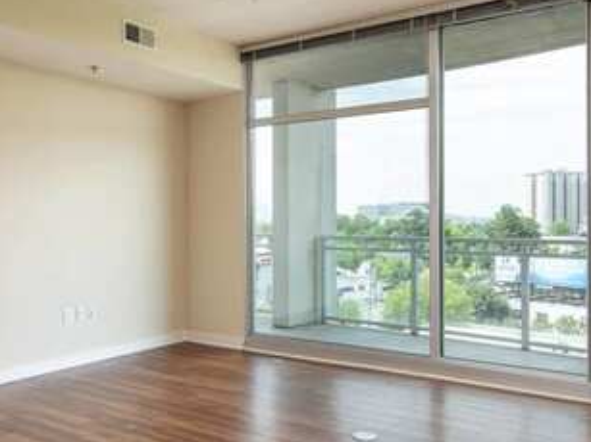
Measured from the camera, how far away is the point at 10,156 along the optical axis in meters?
4.74

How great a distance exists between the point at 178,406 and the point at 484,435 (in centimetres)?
191

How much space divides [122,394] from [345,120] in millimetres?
2969

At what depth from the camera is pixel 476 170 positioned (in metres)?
4.82

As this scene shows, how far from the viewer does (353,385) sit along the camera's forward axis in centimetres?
462

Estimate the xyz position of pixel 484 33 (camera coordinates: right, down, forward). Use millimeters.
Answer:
(1387, -1374, 4788)

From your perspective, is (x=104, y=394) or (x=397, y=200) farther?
(x=397, y=200)

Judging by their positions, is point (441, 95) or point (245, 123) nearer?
point (441, 95)

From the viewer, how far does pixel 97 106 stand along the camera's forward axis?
547 centimetres

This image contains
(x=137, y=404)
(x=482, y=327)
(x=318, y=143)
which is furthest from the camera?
(x=318, y=143)

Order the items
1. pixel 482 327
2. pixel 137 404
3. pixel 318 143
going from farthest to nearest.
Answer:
pixel 318 143 > pixel 482 327 > pixel 137 404

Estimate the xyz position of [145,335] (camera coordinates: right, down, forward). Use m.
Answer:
(-1.46, 1.11, 5.91)

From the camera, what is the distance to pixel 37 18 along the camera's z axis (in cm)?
405

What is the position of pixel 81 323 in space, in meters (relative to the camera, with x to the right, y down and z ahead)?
(-1.85, 0.89, 5.27)

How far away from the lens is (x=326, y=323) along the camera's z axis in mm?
5793

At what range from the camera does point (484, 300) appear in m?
4.86

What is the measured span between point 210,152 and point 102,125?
3.72 ft

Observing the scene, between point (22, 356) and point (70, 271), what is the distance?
0.81 metres

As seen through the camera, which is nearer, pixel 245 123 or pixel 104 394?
pixel 104 394

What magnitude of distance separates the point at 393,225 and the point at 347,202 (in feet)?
1.70

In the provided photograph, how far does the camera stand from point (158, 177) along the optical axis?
6.09 metres

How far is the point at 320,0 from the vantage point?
15.6ft

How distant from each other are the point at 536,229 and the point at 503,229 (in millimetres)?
236
